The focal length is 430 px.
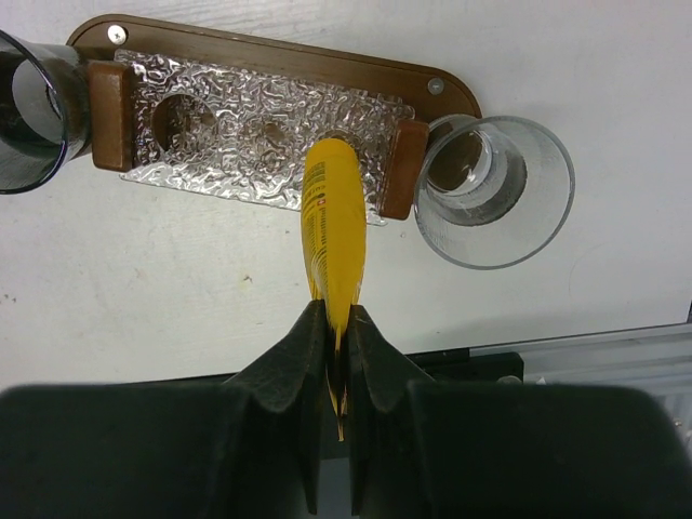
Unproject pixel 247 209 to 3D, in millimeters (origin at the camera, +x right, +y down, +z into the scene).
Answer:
(-84, -42, 369)

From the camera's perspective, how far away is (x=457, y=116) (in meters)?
0.301

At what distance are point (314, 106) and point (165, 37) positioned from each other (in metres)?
0.130

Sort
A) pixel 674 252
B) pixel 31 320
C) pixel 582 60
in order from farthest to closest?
pixel 31 320
pixel 674 252
pixel 582 60

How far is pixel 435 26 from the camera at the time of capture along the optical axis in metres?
0.308

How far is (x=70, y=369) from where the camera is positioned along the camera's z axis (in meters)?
0.445

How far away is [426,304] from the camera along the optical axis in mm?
409

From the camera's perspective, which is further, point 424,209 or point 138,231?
point 138,231

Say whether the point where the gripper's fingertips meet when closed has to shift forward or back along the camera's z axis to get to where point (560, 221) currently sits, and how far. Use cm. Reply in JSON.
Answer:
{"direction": "forward", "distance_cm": 7.6}

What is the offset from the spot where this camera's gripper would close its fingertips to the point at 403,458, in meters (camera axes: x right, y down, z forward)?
(0.009, 0.000, -0.109)

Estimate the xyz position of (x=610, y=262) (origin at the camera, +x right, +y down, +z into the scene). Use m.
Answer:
(0.246, 0.004, 0.389)

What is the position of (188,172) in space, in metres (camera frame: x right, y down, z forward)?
(-0.095, -0.053, 0.261)

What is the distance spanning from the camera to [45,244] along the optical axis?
1.258 feet

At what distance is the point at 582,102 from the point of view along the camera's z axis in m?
0.330

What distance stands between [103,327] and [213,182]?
25.3cm

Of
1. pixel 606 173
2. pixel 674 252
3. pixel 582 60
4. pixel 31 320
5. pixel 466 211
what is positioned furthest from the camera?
pixel 31 320

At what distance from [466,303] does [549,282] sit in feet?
0.260

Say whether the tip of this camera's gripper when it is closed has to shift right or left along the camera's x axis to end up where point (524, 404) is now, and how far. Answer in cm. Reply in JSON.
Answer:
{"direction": "right", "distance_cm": 1.7}

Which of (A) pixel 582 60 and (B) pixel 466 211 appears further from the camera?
(A) pixel 582 60

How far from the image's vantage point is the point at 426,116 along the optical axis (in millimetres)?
309

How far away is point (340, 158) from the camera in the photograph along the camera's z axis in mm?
206

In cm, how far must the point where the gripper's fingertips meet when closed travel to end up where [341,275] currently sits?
1.3

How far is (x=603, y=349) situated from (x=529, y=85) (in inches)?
11.02

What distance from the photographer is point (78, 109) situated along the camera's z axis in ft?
0.724

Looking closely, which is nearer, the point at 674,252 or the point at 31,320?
the point at 674,252

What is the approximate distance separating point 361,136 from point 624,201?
0.258 meters

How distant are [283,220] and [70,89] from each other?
0.616 feet
